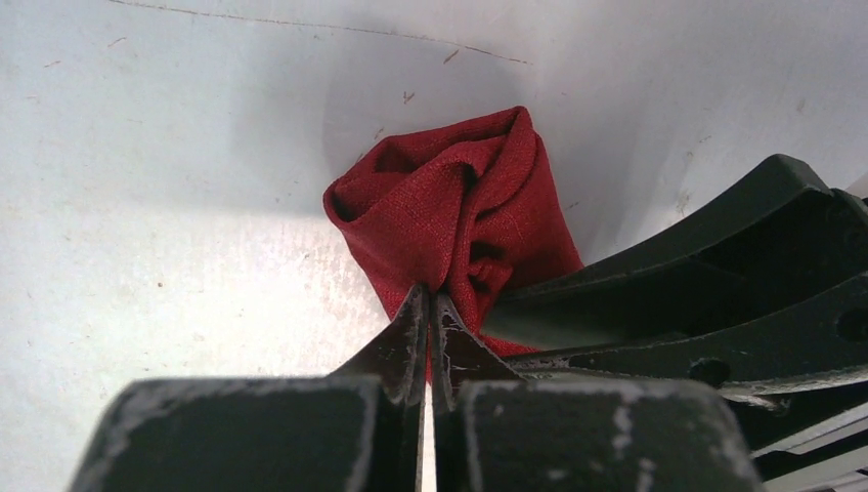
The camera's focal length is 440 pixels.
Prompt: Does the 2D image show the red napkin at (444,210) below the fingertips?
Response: no

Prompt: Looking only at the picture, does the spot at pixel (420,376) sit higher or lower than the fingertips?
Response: lower

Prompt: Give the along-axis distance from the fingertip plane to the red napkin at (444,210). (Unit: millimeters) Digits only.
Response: 14

